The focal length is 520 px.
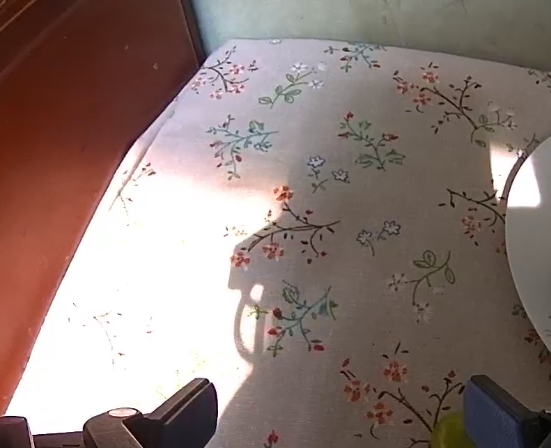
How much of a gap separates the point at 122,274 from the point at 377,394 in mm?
152

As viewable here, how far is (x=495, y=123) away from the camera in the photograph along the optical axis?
29.9 cm

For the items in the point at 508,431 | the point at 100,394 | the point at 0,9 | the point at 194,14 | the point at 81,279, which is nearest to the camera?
the point at 508,431

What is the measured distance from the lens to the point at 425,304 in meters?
0.237

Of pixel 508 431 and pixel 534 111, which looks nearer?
pixel 508 431

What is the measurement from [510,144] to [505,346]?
131 mm

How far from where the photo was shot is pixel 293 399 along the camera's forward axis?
0.223 m

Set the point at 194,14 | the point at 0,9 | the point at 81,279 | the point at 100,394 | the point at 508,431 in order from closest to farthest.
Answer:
the point at 508,431 < the point at 0,9 < the point at 100,394 < the point at 81,279 < the point at 194,14

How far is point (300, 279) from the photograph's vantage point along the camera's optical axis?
0.856 feet

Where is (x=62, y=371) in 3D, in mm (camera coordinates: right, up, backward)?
(-114, -74, -249)

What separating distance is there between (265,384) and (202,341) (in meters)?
0.039

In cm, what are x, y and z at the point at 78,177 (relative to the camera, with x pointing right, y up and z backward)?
(-11.7, 2.9, -29.3)

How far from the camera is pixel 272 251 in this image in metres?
0.273

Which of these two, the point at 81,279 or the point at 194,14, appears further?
the point at 194,14

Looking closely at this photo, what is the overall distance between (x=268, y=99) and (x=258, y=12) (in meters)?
0.082

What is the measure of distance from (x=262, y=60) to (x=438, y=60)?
0.125 meters

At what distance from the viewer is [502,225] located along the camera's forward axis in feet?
0.844

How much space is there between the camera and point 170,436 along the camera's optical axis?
11.5 cm

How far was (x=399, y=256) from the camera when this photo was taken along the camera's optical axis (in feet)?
0.843

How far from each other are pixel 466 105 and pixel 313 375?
0.647ft

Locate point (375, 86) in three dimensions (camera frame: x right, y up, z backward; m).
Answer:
(0.064, 0.092, -0.334)

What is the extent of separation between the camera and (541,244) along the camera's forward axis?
234 millimetres
